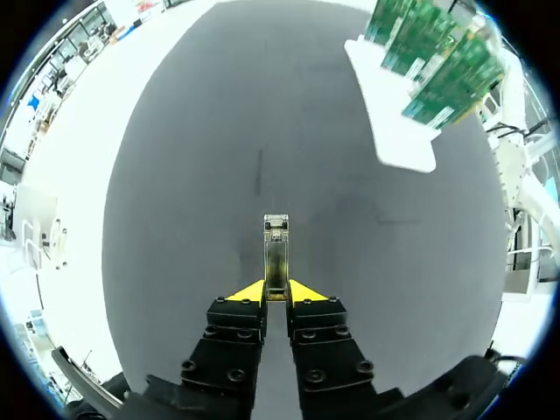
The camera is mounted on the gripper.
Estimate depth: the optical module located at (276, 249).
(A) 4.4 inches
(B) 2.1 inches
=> (A)
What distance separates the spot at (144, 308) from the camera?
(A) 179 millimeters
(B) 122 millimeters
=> (B)
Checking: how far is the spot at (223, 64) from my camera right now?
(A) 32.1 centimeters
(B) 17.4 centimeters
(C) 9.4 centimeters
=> (B)
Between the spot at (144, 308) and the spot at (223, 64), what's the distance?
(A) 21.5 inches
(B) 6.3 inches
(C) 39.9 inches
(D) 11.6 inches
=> (D)
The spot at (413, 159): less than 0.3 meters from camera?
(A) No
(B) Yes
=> (B)
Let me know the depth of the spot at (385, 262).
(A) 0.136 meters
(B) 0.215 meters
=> (A)
